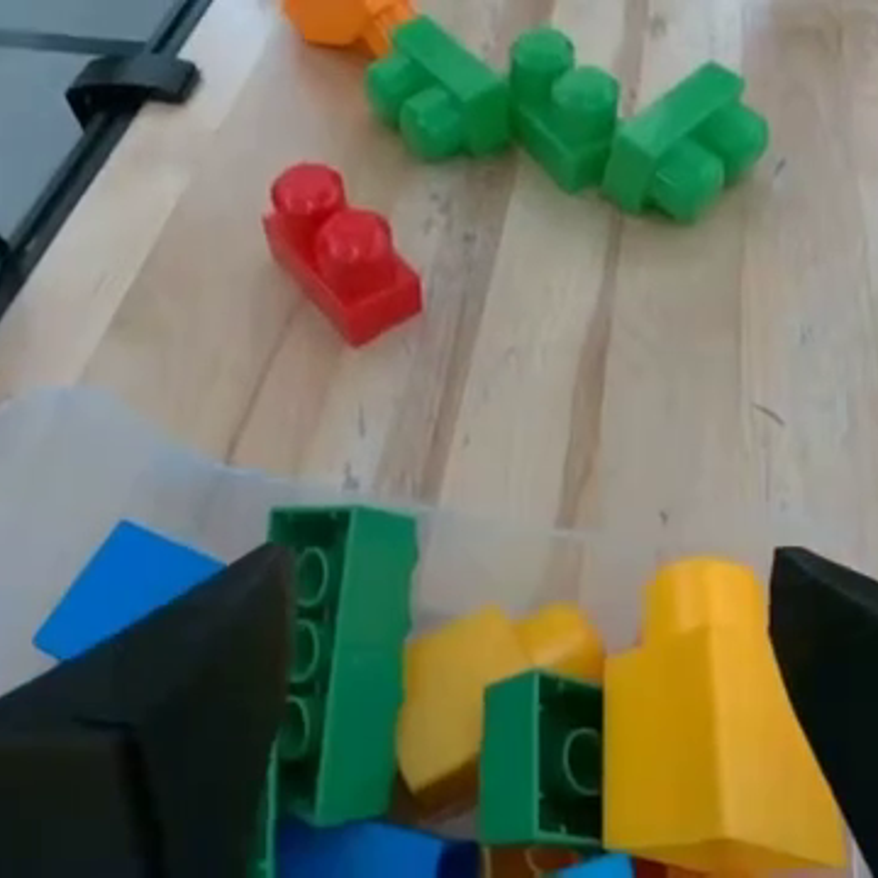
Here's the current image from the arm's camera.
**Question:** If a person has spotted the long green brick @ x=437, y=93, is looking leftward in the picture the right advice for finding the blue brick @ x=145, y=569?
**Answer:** yes

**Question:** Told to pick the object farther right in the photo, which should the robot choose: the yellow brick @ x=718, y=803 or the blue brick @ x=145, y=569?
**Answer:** the yellow brick

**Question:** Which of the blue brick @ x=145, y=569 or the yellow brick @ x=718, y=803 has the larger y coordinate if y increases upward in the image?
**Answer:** the blue brick

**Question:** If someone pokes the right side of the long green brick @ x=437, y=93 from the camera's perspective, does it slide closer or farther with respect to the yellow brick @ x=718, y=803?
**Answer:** farther

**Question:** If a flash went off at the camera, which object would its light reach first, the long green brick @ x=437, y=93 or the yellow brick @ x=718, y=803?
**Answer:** the yellow brick

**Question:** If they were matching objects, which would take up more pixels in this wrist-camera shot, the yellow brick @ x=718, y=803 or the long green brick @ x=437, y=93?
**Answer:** the yellow brick

